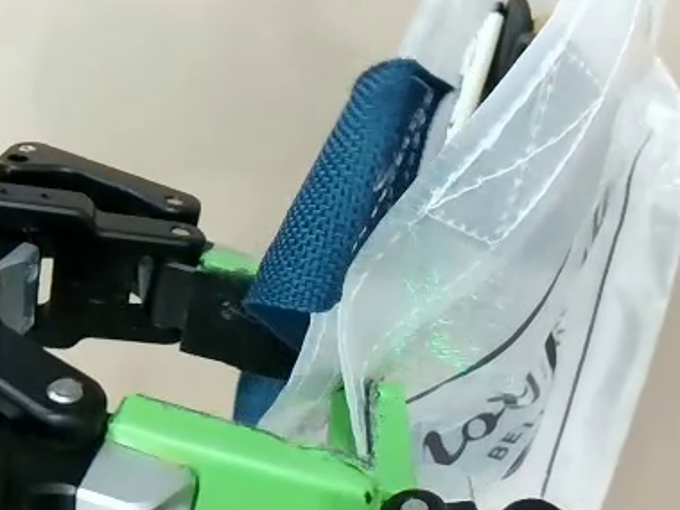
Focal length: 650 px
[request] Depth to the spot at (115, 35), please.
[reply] 50.8 cm
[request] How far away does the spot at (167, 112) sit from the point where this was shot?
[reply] 47.7 cm
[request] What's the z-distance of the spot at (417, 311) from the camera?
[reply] 13.8 cm
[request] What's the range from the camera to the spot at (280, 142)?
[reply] 43.2 cm
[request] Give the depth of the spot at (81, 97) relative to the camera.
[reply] 52.0 cm
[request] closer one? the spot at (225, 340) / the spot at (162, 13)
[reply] The spot at (225, 340)
